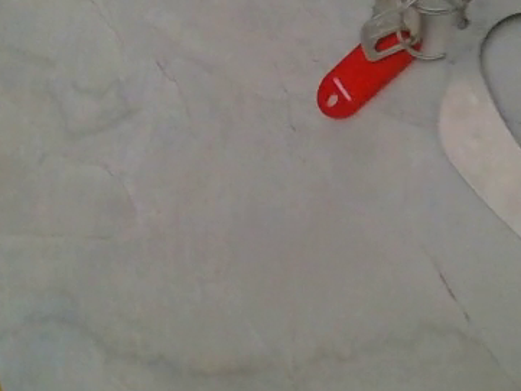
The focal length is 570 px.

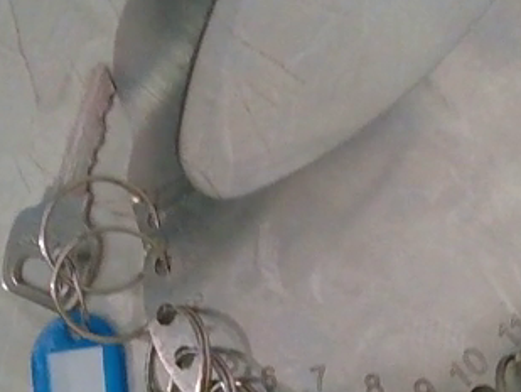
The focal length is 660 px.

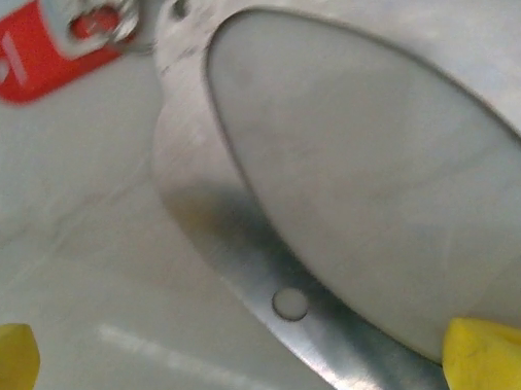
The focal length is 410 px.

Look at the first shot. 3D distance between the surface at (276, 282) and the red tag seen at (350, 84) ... 8.2 cm
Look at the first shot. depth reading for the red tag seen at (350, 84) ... 21.7 cm
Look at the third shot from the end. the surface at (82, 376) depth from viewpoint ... 28.5 cm
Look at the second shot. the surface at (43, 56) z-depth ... 15.4 cm
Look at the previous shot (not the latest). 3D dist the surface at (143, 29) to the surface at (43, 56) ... 2.8 cm
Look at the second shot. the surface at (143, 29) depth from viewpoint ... 14.3 cm
